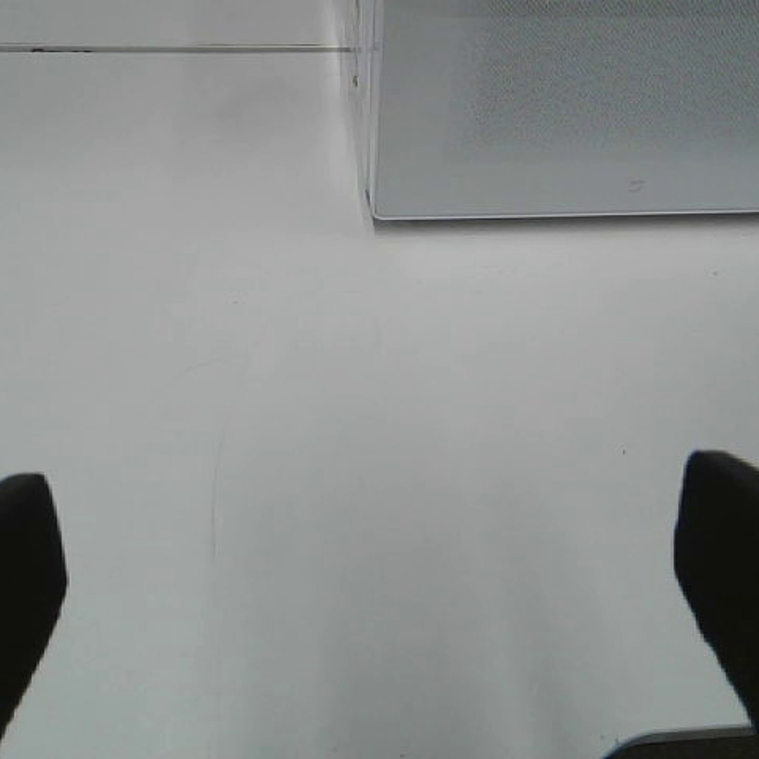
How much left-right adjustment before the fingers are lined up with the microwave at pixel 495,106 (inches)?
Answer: 3 to the right
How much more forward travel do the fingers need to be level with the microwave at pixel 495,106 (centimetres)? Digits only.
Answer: 39
